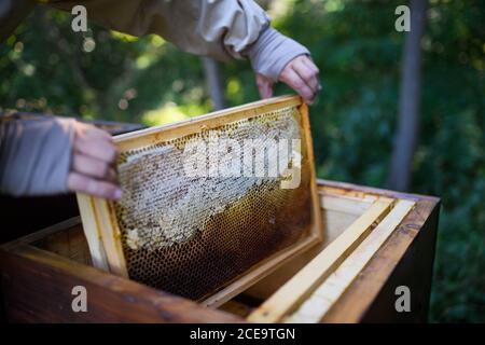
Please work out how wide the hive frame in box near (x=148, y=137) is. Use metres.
0.380 metres
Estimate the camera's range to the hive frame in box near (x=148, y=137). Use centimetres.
96.6 centimetres
